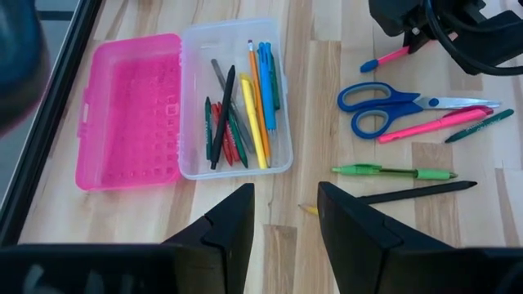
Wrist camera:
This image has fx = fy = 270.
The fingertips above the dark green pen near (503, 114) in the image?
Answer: No
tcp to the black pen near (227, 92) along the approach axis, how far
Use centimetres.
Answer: About 26.1 centimetres
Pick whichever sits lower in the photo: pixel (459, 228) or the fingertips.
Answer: Pixel (459, 228)
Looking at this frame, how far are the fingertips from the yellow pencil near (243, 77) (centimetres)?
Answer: About 27.4 centimetres
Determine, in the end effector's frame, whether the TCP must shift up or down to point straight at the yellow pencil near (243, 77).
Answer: Up
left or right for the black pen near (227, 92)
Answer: Left
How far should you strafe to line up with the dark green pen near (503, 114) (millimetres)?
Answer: 280 millimetres to the right
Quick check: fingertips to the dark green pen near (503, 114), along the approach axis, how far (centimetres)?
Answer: About 21.7 centimetres
